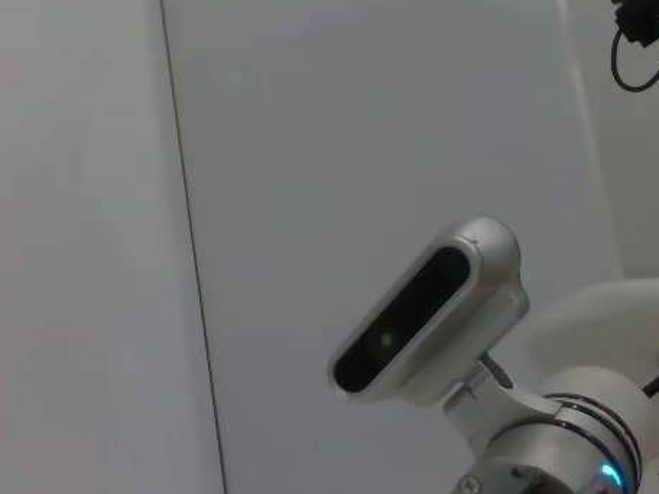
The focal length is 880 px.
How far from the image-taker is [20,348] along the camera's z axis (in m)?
0.585

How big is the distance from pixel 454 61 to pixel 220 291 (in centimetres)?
30.8

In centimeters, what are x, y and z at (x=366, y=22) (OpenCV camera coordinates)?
(3.4, -21.3, 83.5)

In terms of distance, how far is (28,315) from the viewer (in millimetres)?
598

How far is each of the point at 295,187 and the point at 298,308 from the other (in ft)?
0.382

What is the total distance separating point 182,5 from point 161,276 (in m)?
0.290

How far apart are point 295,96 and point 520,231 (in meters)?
0.247

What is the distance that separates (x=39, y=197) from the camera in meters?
0.634

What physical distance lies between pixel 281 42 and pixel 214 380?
33.5 cm

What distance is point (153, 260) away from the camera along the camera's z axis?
78.1 centimetres

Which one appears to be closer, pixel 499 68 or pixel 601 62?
pixel 499 68

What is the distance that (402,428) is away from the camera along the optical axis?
794mm

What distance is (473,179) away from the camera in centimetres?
80.1

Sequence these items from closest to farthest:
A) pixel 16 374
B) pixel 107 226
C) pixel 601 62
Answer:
1. pixel 16 374
2. pixel 107 226
3. pixel 601 62

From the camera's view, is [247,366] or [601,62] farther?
[601,62]

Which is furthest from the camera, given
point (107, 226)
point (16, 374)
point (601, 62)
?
point (601, 62)

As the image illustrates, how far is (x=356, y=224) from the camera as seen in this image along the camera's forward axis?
32.44 inches

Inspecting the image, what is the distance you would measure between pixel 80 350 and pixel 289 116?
322mm

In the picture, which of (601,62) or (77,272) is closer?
(77,272)

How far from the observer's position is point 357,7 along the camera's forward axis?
83.8 cm

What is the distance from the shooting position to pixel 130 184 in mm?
765

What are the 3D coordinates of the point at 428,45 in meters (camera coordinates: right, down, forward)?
(0.091, -0.186, 0.820)

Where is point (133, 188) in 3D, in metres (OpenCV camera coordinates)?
(-0.173, -0.052, 0.769)
